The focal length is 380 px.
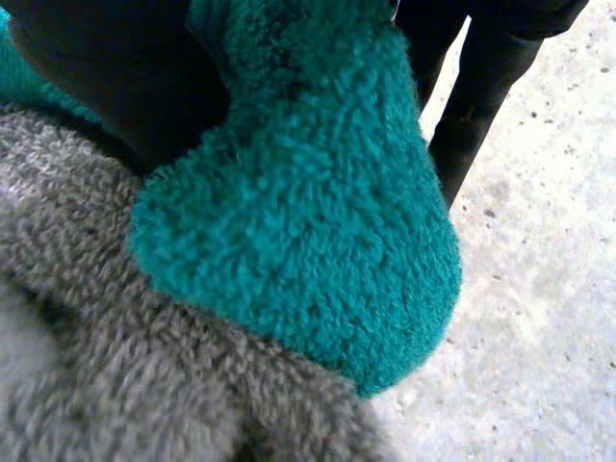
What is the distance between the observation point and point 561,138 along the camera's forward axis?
0.484 metres

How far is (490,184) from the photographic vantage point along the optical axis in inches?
19.10

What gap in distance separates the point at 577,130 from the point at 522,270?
0.197m

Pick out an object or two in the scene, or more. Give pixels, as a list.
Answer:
- grey towel (116,386)
- green towel (308,232)

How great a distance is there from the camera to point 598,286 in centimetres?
46.0

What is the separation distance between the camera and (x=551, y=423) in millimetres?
447

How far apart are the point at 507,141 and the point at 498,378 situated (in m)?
0.300

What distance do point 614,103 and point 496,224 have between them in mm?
221

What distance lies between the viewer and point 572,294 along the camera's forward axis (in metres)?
0.461

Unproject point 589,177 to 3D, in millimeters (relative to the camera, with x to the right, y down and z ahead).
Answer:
(361, -64, 475)

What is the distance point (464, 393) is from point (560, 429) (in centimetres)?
11.6

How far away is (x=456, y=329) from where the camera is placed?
46.8 cm

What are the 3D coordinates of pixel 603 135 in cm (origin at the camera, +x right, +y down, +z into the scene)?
(38.2, -11.8, 48.0)

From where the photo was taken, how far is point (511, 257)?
47.3 cm

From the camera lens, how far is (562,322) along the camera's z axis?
458 millimetres
